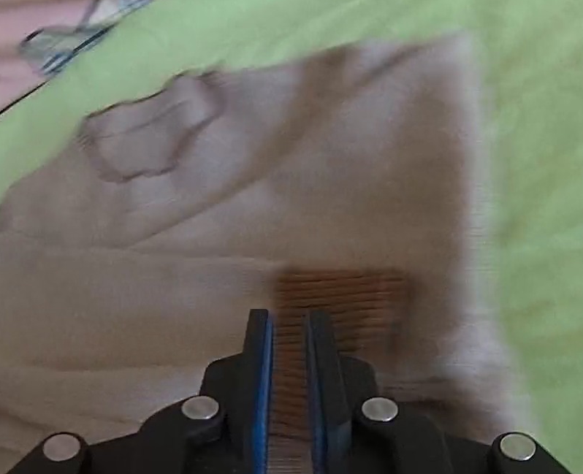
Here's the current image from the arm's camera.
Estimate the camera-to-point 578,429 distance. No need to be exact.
5 inches.
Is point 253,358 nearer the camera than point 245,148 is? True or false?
True.
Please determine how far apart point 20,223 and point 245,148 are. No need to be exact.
9 inches.
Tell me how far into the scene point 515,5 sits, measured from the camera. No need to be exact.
8 inches.
